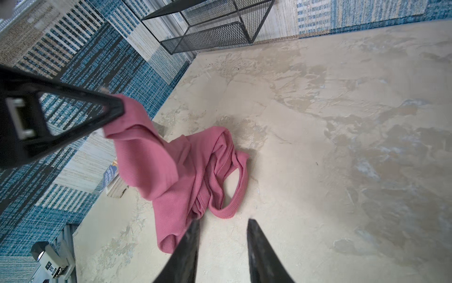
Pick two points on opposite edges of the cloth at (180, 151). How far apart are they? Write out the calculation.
Actual size ≈ 16.4 cm
Opposite edges: (125, 182), (225, 128)
Apparent size = √((225 − 125)² + (182 − 128)²) = 114 px
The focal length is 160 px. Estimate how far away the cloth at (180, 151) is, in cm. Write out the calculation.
Depth = focal length × actual size ÷ apparent size = 160 × 16.4 ÷ 114 = 23.0 cm
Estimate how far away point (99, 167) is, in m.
0.551
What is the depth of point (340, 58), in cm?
28.7
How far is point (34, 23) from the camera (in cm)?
38.4
